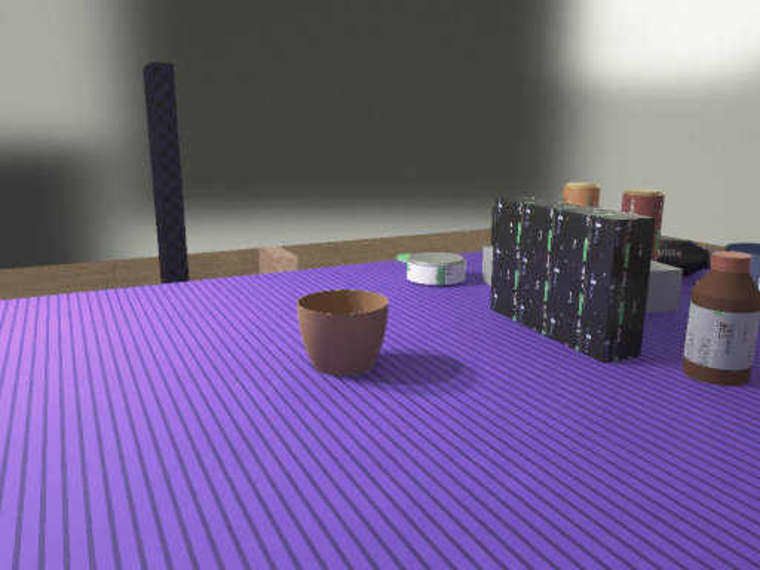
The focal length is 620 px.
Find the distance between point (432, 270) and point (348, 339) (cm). roughly 34.6cm
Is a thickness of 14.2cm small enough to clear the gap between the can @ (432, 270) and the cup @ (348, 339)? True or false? true
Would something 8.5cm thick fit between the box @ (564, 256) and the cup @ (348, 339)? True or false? true
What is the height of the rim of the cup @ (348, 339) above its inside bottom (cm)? roughly 5.7cm
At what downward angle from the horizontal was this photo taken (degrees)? roughly 14 deg
